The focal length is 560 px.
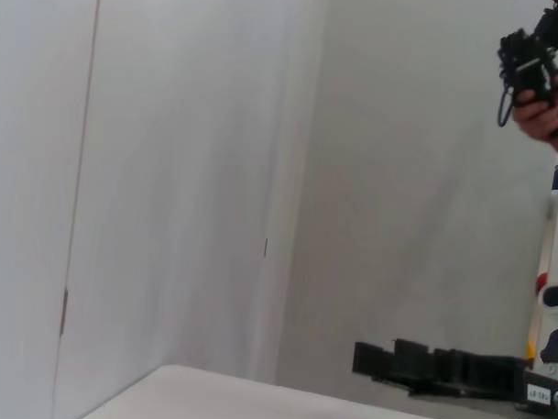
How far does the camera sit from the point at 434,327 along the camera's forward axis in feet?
4.897

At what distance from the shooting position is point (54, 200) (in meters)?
0.475

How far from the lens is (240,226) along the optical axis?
1.007 meters

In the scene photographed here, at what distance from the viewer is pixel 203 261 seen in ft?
2.798

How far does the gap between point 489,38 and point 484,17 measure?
5.5cm

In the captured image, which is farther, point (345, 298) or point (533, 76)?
point (345, 298)

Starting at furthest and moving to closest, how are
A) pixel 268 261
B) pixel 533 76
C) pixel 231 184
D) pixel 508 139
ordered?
pixel 508 139 → pixel 268 261 → pixel 231 184 → pixel 533 76

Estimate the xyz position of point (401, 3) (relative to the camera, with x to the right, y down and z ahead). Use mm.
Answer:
(327, -551, 1508)

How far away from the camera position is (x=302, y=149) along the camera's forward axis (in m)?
1.459

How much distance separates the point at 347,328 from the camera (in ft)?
4.993

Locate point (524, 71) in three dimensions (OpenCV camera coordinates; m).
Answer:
(0.319, -0.179, 0.736)

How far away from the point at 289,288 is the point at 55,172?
111.8 cm

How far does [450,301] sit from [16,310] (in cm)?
124.4

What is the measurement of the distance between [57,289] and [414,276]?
1.150 m

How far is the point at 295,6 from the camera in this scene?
46.05 inches

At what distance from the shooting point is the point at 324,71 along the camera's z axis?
1534mm

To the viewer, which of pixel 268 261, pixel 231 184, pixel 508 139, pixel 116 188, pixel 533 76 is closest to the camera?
pixel 116 188

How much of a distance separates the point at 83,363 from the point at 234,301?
492mm

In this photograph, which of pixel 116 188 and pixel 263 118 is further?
pixel 263 118

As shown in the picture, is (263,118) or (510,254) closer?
(263,118)

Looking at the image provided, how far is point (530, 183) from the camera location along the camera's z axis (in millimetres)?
1465

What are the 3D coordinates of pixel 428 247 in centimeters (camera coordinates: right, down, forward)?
(39.7, 10.0, 149.3)

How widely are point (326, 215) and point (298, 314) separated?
0.942 ft
